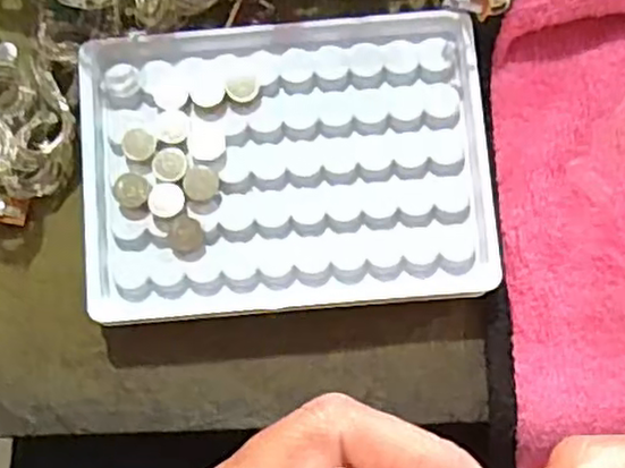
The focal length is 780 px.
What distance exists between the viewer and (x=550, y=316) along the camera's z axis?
25.3 cm

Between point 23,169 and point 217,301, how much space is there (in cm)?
7.9

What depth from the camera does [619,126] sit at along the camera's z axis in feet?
0.871

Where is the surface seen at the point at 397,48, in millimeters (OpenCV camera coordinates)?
(28, -61, 262)

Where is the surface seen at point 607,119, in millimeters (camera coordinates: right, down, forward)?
(100, -38, 267)

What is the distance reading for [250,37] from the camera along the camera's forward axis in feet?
0.867

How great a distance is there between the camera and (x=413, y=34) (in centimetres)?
26.6

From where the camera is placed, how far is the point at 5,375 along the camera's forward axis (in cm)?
25.7

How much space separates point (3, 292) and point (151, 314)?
0.178ft

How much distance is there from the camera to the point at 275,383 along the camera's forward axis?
0.256 meters

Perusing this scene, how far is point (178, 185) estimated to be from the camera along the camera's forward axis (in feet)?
0.818

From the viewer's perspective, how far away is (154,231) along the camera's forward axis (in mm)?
251

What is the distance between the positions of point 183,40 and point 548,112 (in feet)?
0.407

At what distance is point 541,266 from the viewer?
257 millimetres

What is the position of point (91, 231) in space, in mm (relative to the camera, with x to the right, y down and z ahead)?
(-70, 0, 249)
